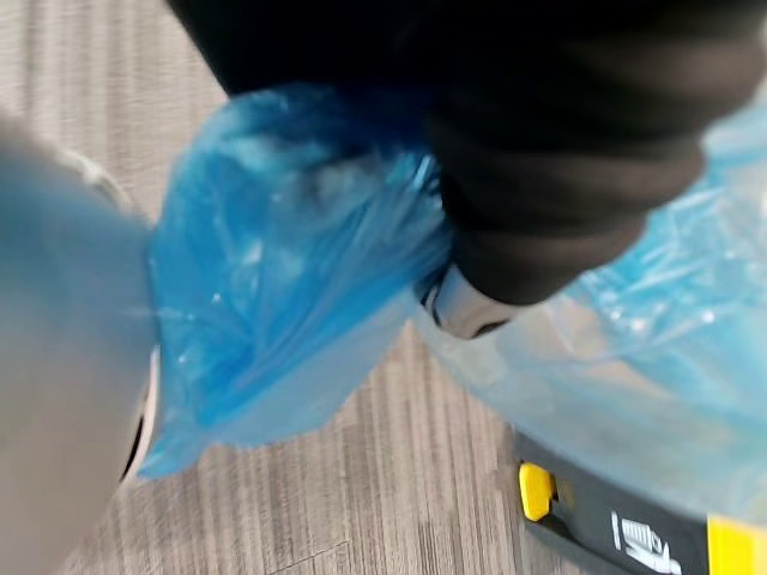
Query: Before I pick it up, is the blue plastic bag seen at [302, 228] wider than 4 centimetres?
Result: yep
